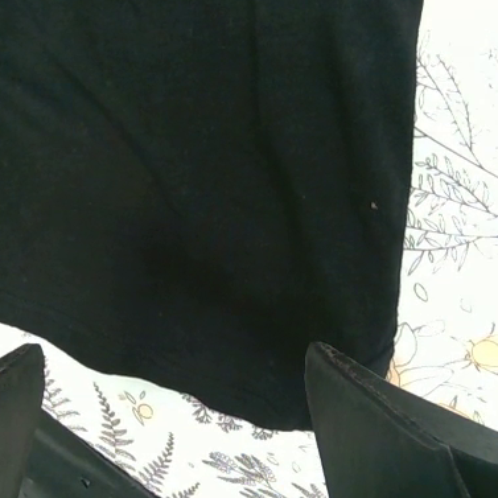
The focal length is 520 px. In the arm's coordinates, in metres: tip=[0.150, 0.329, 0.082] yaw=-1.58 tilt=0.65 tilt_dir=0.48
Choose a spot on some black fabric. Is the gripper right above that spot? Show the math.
Black fabric: at (173, 145)
Going straight down, the gripper lands at: (225, 297)
Gap right in the picture ≈ -0.020 m
Gap up in the picture ≈ 0.056 m
Picture right, in the arm's axes = (cos(yaw), sin(yaw)) = (cos(-1.58), sin(-1.58)) = (-0.009, -1.000)
Picture up, in the arm's axes = (-sin(yaw), cos(yaw)) = (1.000, -0.009)
Move = gap right · picture right + gap up · picture up = -0.020 · (-0.009, -1.000) + 0.056 · (1.000, -0.009) = (0.056, 0.019) m
Goal = tip + move = (0.150, 0.329) + (0.056, 0.019) = (0.206, 0.348) m
Distance to move = √(0.056² + 0.019²) = 0.059 m
Lined up (within 0.02 m)? 0.059 ≥ 0.02, so no
